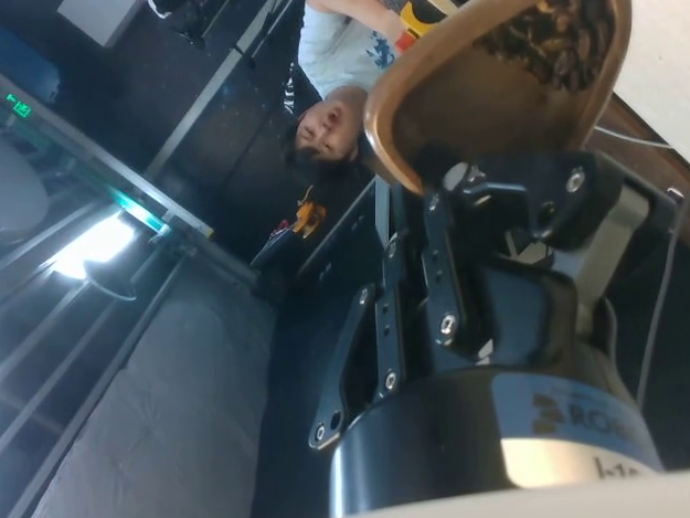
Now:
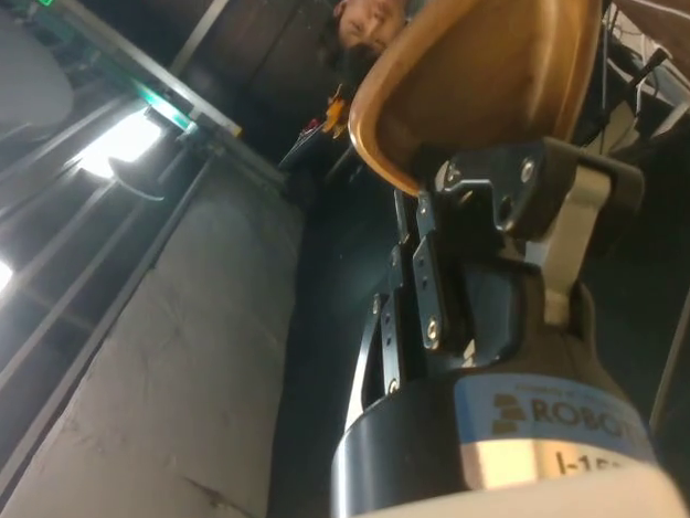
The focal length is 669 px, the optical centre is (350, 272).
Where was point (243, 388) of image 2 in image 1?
[214, 488]
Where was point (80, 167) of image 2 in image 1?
[53, 269]
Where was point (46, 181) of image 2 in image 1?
[20, 284]
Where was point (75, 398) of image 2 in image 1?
[43, 502]
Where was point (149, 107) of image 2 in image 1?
[123, 211]
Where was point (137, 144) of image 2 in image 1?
[110, 246]
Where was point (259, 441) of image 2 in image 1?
out of view
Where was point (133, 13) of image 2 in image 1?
[109, 124]
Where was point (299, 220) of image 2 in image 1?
[270, 317]
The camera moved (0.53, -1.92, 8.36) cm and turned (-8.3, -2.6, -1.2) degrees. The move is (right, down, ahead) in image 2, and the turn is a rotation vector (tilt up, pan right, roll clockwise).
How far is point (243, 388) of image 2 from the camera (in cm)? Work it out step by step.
Match in image 1: (214, 488)
Lens distortion: small
Corrected for the turn = (214, 488) rotated by (8.3, 2.6, 1.2) degrees = (246, 381)
Shift in y = 381 - 388 = -7 px, too small to triangulate
Depth by eye ≈ 286.4 cm
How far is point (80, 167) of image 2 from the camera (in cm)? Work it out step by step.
Match in image 1: (53, 269)
Lens distortion: small
Corrected for the turn = (53, 269) rotated by (8.3, 2.6, 1.2) degrees = (87, 166)
Shift in x = 87 - 80 = 7 px, too small to triangulate
Depth by eye ≈ 338.9 cm
